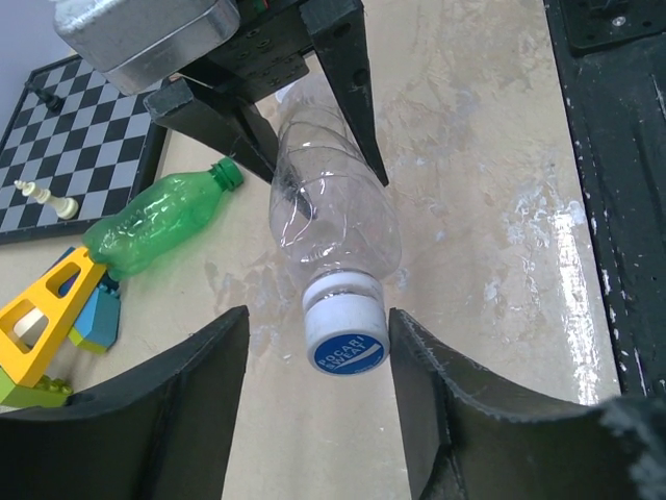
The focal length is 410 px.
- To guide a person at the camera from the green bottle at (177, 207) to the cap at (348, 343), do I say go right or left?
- Right.
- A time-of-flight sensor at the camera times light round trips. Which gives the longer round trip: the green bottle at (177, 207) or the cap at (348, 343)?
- The green bottle.
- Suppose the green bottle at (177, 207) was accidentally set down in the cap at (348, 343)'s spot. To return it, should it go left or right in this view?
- Left.
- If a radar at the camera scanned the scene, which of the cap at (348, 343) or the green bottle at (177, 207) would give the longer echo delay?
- The green bottle.
